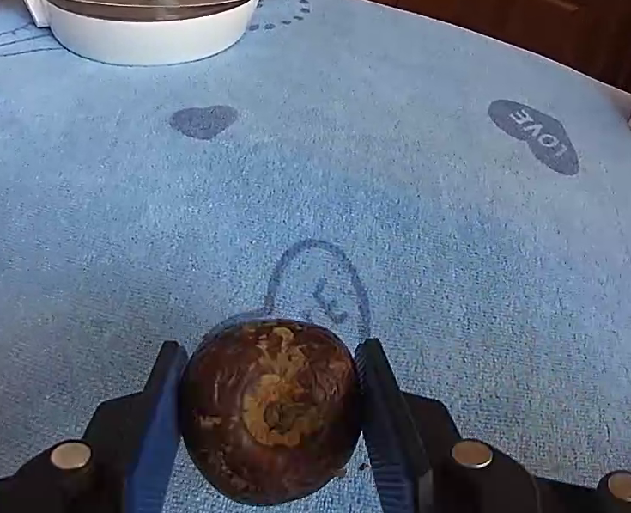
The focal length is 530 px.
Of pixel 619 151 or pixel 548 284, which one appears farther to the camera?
pixel 619 151

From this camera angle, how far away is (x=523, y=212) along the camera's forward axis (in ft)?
0.837

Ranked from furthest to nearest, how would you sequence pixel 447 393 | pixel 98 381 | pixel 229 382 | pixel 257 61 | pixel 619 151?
pixel 619 151 > pixel 257 61 > pixel 447 393 > pixel 98 381 > pixel 229 382

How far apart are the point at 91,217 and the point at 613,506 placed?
0.624ft

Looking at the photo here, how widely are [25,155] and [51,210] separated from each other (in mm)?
38

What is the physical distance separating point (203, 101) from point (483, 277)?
162mm

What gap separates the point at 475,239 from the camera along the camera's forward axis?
23.3 cm

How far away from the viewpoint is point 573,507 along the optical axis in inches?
2.77

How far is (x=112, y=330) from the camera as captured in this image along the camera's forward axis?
6.44 inches

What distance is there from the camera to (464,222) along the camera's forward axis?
23.9 centimetres

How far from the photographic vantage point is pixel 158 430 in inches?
3.48

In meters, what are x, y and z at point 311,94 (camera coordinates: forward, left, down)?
(0.287, 0.002, -0.090)

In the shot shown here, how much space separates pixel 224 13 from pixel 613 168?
0.888 ft

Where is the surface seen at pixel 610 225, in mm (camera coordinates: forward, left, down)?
(266, -168, -15)

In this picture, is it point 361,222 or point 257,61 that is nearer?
point 361,222

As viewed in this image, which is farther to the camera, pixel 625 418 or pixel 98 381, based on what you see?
pixel 625 418

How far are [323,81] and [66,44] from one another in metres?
0.159

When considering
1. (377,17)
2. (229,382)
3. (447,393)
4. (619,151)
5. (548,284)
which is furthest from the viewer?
(377,17)

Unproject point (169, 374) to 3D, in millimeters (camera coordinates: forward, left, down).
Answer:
(102, 29, 24)

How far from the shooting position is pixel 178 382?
10.6cm

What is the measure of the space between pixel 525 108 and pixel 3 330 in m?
0.342

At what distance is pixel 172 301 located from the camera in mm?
177

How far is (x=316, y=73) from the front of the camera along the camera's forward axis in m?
0.305
